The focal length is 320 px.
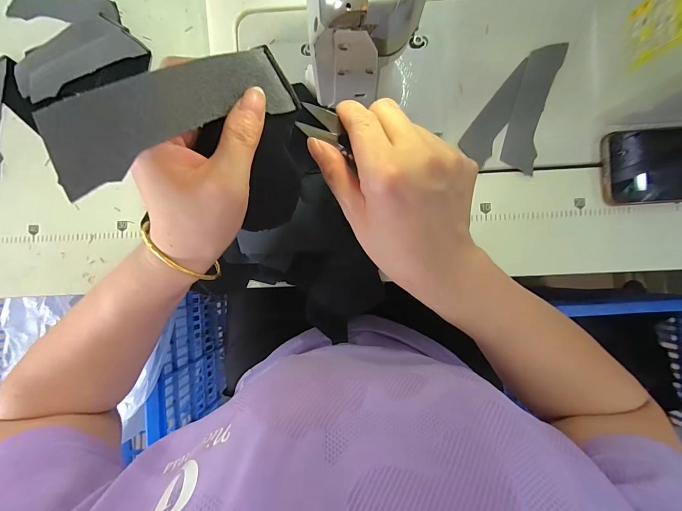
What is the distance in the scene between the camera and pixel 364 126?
18.8 cm

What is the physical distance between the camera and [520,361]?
23.0 centimetres

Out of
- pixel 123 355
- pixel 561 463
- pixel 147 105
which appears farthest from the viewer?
pixel 123 355

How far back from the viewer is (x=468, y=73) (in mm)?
346

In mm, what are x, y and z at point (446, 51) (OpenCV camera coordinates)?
(111, -216, 343)

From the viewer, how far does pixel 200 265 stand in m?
0.207

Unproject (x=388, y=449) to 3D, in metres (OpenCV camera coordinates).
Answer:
(0.025, 0.103, 0.173)

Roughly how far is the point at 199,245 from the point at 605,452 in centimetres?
28.8

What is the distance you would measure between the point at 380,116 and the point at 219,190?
10.4 centimetres

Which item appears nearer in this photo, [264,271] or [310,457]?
[310,457]

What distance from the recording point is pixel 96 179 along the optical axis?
0.503 ft

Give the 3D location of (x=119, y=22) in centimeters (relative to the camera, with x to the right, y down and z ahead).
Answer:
(-25.3, -26.7, 37.1)

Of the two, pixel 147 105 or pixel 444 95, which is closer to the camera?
pixel 147 105

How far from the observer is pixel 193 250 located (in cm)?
19.8

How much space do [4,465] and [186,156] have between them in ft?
0.746

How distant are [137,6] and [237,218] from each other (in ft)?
1.183

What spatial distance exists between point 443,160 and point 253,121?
0.366 ft

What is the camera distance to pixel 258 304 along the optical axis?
1.709ft

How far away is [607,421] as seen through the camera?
0.250 metres

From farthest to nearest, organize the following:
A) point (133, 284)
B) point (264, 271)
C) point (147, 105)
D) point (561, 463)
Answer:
point (264, 271)
point (133, 284)
point (561, 463)
point (147, 105)

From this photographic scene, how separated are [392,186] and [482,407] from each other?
140 mm

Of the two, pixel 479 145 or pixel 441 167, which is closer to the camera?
pixel 441 167

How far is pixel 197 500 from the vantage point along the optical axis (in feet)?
0.514
